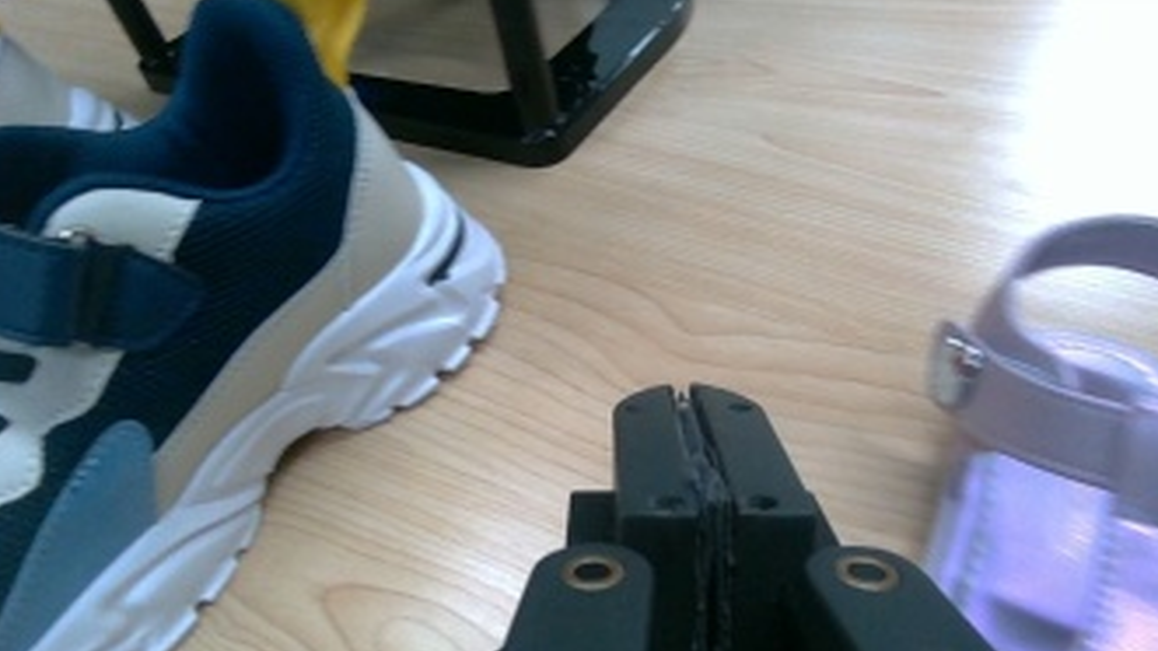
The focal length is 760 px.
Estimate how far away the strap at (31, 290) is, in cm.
15.0
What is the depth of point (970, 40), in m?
0.329
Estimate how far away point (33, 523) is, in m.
0.160
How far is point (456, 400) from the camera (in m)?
0.232
